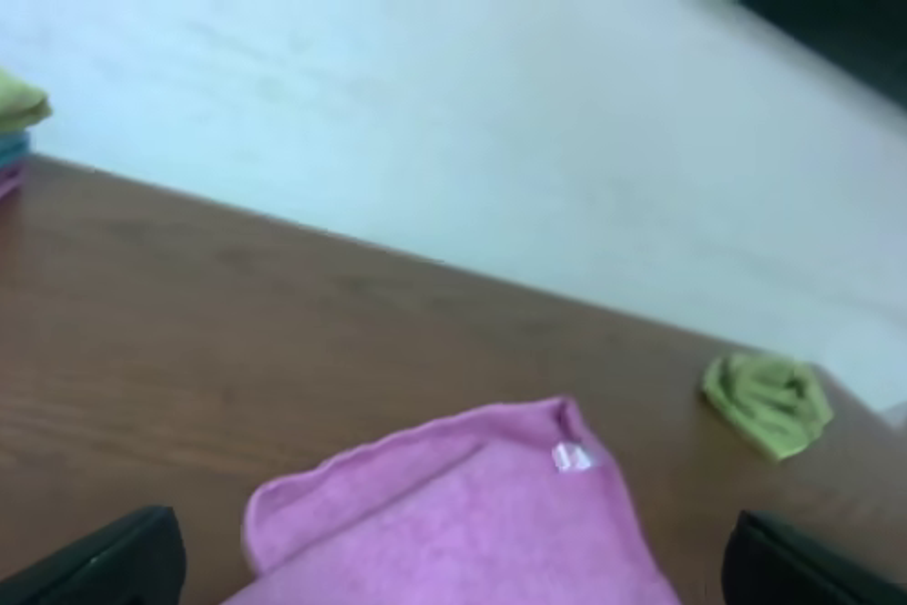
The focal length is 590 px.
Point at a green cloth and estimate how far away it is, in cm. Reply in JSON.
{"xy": [762, 389], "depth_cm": 67.6}
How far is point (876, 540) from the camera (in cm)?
58.9
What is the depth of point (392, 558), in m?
0.33
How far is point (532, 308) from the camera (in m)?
0.70
